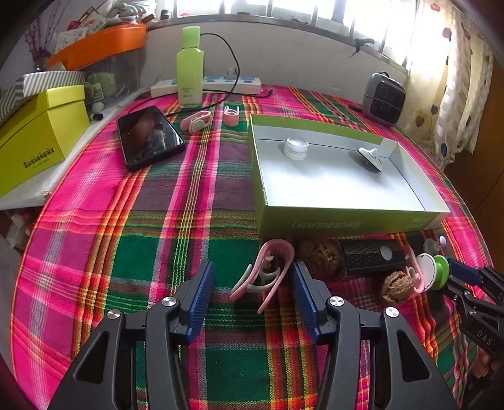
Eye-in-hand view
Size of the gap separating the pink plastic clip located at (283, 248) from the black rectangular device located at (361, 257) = 34 millimeters
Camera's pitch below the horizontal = 49 degrees
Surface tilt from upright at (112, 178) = 90 degrees
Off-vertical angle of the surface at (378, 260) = 82 degrees
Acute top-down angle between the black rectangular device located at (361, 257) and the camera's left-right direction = 0 degrees
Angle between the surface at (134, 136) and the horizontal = 3 degrees
